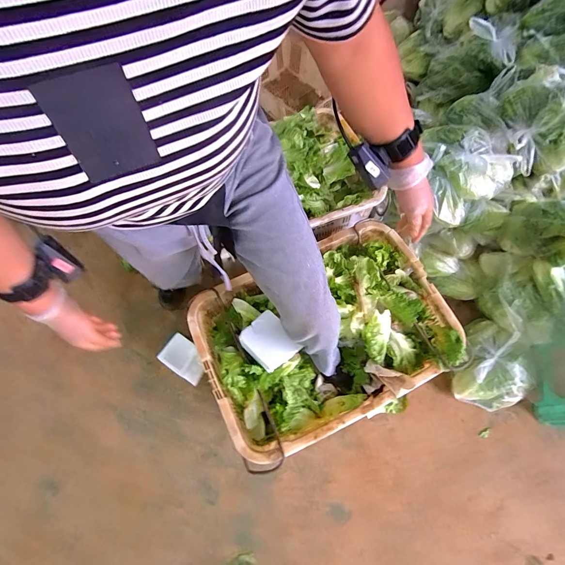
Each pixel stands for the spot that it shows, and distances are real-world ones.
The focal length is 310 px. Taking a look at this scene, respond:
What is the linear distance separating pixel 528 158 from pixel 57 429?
1.852m

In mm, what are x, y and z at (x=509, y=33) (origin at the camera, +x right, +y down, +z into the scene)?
(889, -974, 1222)

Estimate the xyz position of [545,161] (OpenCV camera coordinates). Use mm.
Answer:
(858, -395, 1018)

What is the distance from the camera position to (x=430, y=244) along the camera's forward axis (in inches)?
46.95

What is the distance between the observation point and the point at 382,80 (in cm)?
37.1

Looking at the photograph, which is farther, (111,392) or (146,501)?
(111,392)

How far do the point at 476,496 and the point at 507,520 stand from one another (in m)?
0.099

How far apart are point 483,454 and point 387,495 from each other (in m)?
0.347

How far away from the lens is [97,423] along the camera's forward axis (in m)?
1.097

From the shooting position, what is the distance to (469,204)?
1.026m

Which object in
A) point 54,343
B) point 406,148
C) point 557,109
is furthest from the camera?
point 54,343

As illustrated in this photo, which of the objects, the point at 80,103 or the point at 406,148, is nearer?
the point at 80,103

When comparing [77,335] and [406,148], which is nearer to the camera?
[406,148]

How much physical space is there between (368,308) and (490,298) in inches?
21.78

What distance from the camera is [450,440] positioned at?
3.418ft

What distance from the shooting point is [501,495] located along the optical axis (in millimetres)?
975

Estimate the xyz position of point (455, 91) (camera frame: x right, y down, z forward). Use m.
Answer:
(0.750, -0.827, 1.354)

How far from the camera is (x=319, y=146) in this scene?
1120 mm

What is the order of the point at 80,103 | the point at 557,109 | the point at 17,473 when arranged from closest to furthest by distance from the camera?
the point at 80,103 → the point at 557,109 → the point at 17,473

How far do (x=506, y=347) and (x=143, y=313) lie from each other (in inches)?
52.02

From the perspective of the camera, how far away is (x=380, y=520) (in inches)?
37.71

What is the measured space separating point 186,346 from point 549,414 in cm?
124.7

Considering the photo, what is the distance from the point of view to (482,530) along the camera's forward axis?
0.936 m
